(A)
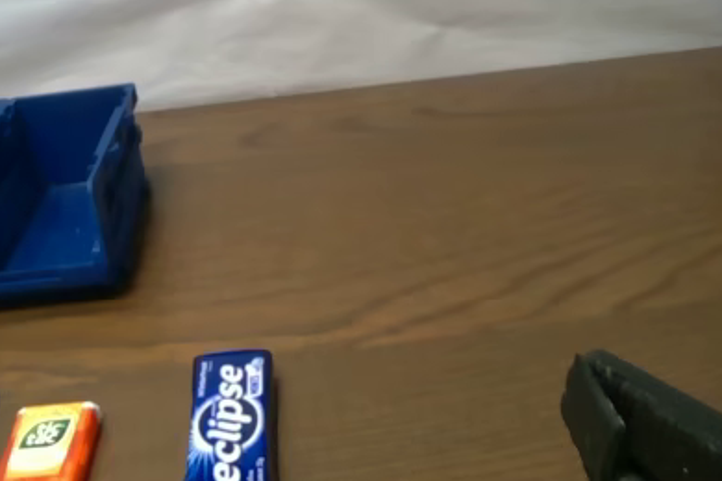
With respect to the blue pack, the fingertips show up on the right side of the frame.
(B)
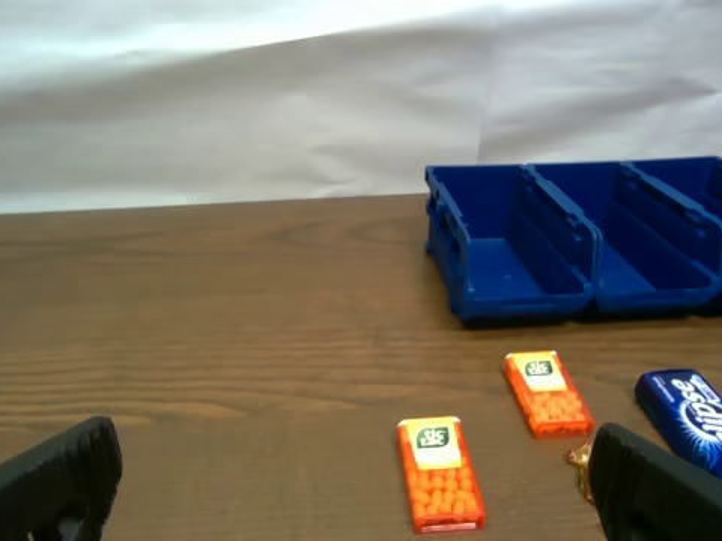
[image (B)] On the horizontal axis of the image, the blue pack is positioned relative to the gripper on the right.
